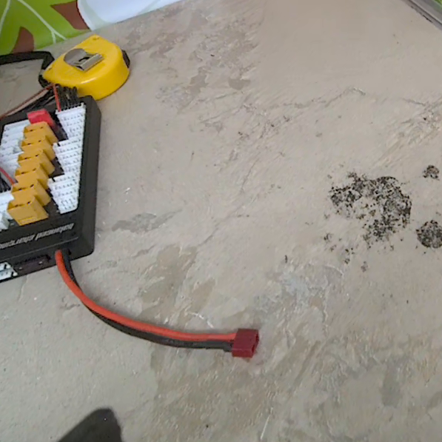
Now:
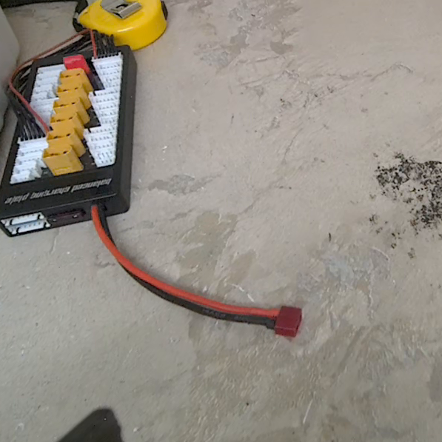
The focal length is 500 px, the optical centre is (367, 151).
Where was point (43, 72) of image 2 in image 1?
[9, 128]
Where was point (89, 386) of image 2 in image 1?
[55, 424]
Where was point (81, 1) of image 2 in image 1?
[47, 57]
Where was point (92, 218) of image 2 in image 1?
[57, 263]
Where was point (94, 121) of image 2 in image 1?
[58, 170]
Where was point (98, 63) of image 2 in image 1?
[62, 115]
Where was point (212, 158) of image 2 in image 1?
[173, 194]
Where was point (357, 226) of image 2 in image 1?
[312, 246]
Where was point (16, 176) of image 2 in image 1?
out of view
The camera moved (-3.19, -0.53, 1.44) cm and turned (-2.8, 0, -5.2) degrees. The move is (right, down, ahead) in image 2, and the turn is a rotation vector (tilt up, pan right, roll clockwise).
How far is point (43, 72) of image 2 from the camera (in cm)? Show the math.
Same point in image 1: (9, 128)
Lens distortion: small, but non-square pixels can throw off triangulation
Depth by eye ~ 35.5 cm
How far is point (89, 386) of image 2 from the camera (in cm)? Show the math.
Same point in image 1: (55, 424)
Lens distortion: small, but non-square pixels can throw off triangulation
Depth by eye ~ 23.7 cm
